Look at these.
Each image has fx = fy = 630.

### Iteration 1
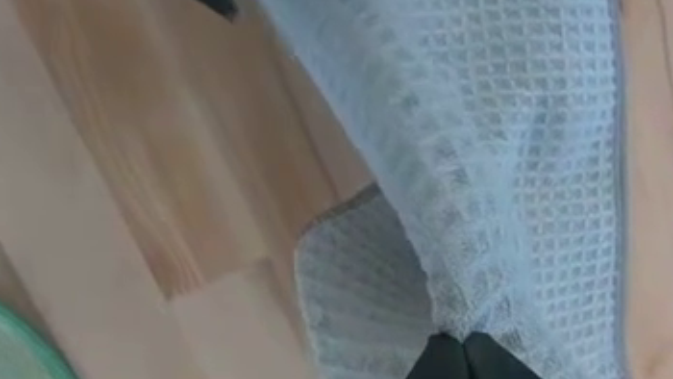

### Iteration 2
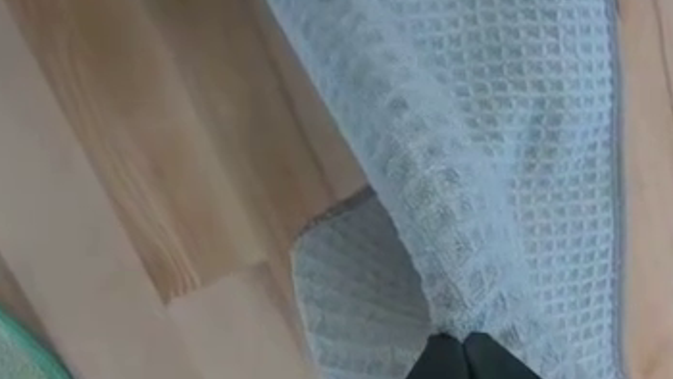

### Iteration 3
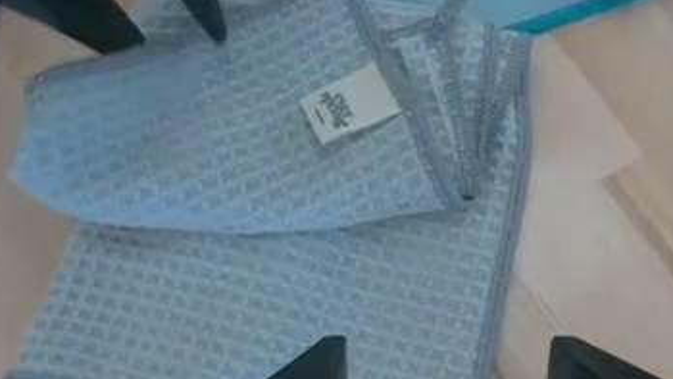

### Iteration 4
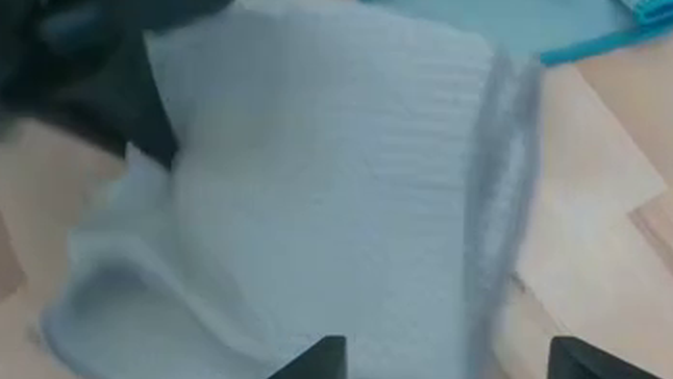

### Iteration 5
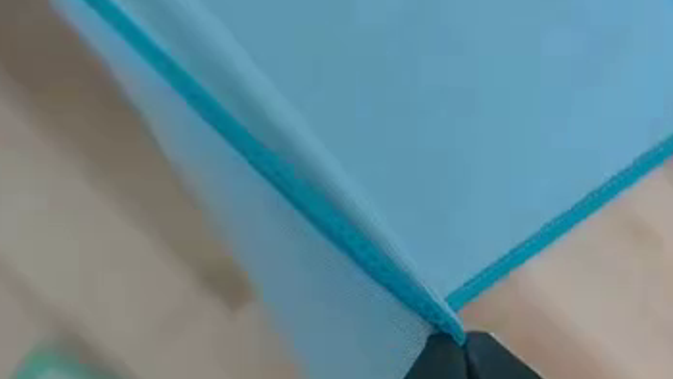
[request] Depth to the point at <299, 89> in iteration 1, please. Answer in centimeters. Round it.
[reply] 25 centimetres
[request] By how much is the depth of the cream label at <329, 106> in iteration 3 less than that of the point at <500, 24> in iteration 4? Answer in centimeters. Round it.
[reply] 4 centimetres
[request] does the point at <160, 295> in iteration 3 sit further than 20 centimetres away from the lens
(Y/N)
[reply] Y
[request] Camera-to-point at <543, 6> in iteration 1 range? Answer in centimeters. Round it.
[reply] 25 centimetres
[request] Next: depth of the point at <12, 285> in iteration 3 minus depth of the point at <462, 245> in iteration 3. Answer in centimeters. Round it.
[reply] 4 centimetres
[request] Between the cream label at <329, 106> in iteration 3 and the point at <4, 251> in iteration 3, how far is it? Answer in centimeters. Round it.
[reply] 17 centimetres
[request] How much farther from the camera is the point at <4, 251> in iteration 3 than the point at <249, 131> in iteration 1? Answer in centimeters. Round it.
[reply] 5 centimetres
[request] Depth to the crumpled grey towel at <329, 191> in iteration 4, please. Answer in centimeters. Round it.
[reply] 26 centimetres
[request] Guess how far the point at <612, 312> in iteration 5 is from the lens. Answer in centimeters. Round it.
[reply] 23 centimetres
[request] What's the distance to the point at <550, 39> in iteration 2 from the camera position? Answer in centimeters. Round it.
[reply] 25 centimetres
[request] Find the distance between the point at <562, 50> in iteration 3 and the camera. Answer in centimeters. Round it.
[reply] 26 centimetres
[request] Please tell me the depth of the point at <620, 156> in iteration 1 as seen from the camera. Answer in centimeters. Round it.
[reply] 26 centimetres
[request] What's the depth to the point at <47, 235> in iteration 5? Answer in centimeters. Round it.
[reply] 23 centimetres
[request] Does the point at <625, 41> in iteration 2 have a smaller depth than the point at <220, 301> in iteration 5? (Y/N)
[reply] N
